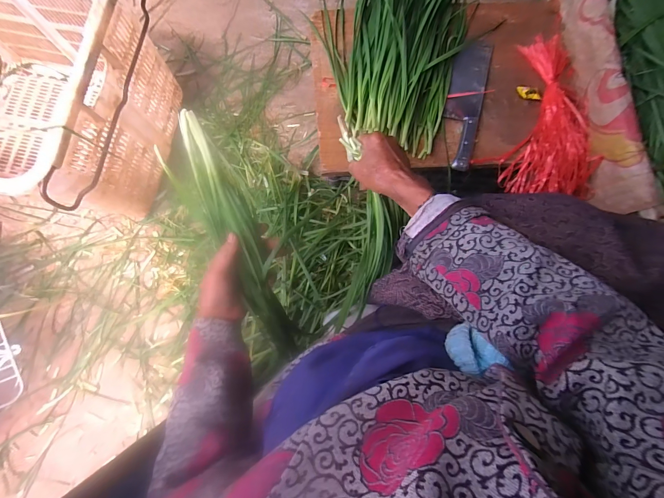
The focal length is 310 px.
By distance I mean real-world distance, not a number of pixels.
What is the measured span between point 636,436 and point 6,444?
4.141ft

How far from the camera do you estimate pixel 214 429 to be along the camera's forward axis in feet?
1.175

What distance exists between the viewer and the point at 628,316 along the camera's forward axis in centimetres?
26.8

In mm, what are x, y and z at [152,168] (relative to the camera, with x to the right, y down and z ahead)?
(-495, -222, 856)

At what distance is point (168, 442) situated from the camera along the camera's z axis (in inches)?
14.06

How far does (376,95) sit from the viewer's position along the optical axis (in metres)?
0.562

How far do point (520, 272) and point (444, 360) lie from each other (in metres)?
0.118

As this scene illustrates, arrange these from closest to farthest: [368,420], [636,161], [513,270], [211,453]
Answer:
[368,420] < [513,270] < [211,453] < [636,161]

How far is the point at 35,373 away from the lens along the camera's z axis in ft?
2.738

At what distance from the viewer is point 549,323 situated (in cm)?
26.9

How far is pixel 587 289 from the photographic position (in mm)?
275

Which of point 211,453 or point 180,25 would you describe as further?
point 180,25

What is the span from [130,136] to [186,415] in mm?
656

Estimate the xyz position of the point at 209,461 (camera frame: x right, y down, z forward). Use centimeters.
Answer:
(-13.4, 23.2, 33.9)

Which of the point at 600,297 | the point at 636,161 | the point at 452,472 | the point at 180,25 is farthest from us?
the point at 180,25

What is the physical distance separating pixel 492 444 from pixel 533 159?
57.9cm

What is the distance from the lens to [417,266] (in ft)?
1.229

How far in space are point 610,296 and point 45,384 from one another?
1200 millimetres

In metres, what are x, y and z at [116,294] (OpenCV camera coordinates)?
(-0.602, 0.126, 0.868)

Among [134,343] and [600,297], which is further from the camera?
[134,343]

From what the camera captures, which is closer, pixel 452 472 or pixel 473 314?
pixel 452 472

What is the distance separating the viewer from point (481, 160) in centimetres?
60.1

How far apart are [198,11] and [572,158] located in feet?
3.849
